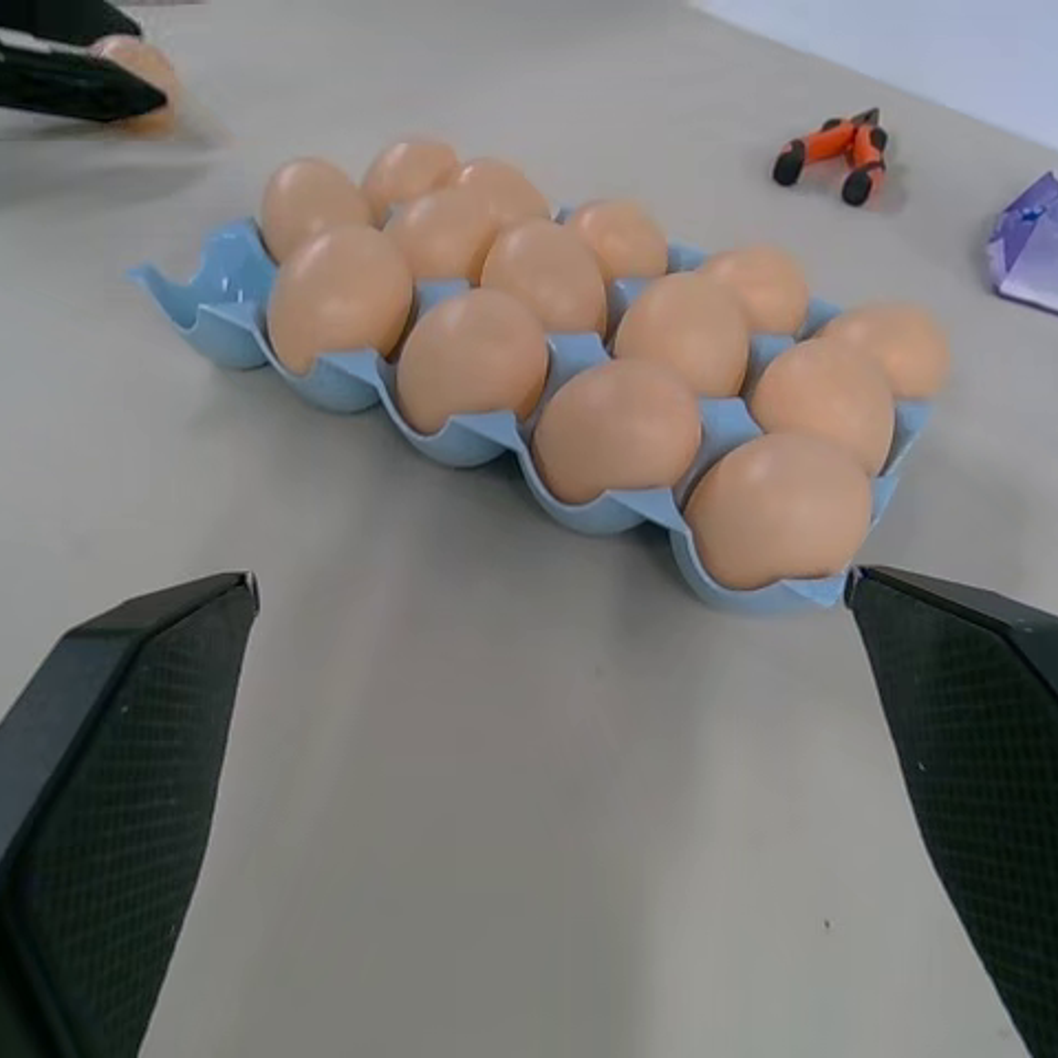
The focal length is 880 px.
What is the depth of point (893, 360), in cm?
28.1
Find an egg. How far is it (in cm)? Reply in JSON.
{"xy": [779, 512], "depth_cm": 22.4}
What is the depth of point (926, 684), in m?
0.088
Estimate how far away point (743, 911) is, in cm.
17.5
